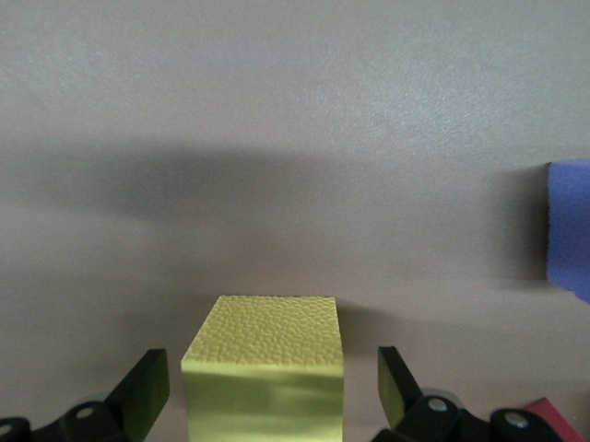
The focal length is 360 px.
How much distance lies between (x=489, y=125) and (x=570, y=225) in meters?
0.055

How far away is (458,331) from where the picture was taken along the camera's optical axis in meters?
0.182

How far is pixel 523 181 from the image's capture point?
164mm

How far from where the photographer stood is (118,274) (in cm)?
18.2

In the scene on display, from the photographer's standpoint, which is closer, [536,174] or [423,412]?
[423,412]

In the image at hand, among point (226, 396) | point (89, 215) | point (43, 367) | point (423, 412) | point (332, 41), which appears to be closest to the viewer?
point (423, 412)

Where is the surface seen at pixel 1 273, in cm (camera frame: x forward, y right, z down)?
(18.4, -15.4, 2.6)

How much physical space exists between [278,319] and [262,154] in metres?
0.076

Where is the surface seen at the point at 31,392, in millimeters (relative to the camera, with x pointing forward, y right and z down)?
(199, -149, 96)

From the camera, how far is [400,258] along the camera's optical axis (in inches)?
6.86

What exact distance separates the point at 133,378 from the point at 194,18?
147 mm

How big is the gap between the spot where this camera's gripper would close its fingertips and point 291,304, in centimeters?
2.3

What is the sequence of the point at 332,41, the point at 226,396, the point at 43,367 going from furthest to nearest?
the point at 43,367 > the point at 332,41 > the point at 226,396

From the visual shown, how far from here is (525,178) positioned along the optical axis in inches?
6.45

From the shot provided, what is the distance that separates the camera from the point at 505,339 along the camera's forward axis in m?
0.182

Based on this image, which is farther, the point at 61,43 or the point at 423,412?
the point at 61,43

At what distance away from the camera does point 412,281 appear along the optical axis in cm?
17.7

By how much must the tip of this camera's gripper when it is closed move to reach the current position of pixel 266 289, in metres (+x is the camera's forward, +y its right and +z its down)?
(0.017, -0.004, -0.026)

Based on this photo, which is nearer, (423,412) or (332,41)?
(423,412)

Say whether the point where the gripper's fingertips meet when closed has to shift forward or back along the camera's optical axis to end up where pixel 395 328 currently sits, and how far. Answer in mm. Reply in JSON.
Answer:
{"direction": "forward", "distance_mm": 19}

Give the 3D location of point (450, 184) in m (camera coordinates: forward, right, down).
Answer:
(0.165, 0.071, -0.018)

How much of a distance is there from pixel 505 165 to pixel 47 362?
25.7cm

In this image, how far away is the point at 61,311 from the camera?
0.187 metres

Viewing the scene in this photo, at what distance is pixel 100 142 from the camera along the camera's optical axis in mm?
167

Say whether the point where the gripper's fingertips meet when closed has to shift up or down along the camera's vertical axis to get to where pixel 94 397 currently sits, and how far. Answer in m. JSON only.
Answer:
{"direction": "down", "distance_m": 0.034}

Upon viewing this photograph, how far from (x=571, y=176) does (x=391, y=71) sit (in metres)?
0.088

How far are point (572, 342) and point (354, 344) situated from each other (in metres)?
0.111
